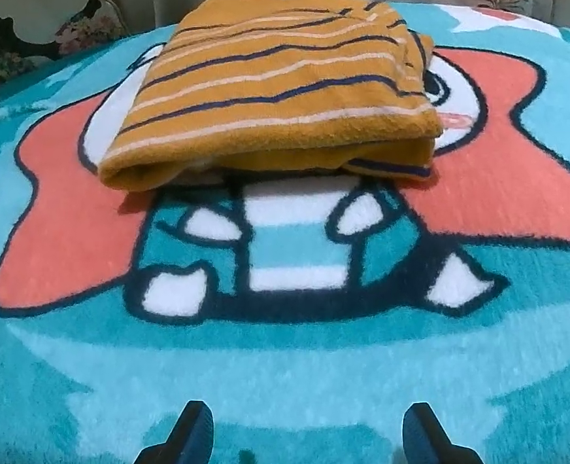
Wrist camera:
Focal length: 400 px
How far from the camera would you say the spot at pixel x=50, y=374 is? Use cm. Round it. 19 cm.
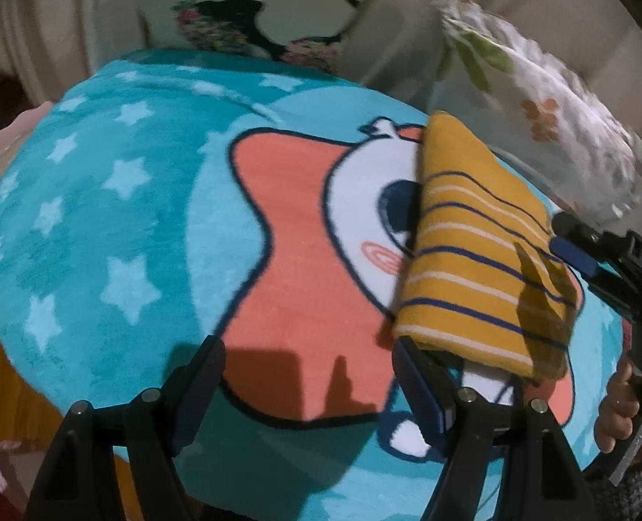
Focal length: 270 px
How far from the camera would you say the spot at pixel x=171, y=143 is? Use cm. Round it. 24 cm.
